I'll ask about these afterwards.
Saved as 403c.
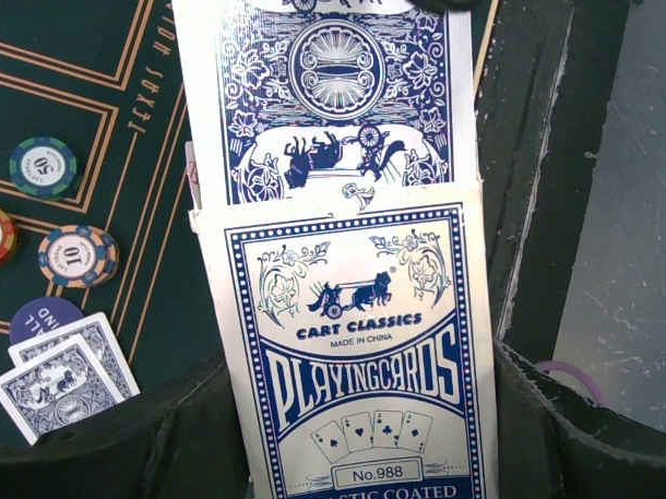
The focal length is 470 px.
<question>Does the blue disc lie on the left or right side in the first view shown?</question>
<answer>left</answer>
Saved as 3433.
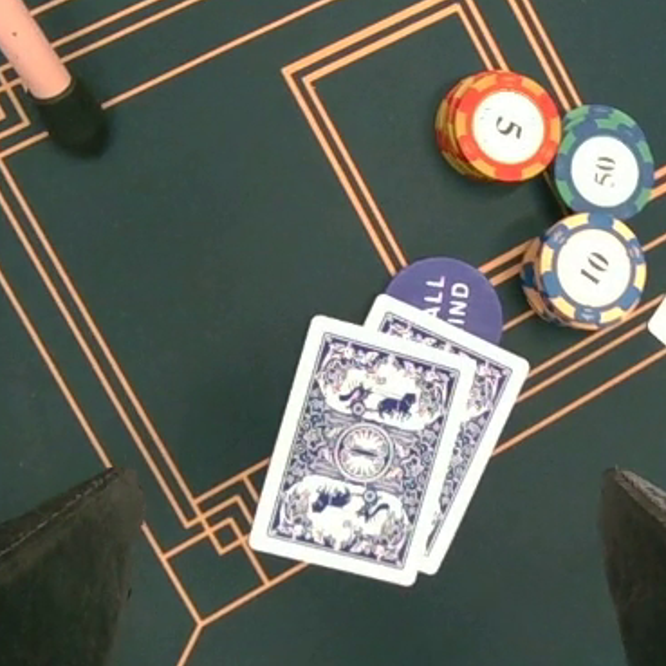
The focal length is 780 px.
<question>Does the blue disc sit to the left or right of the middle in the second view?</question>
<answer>right</answer>
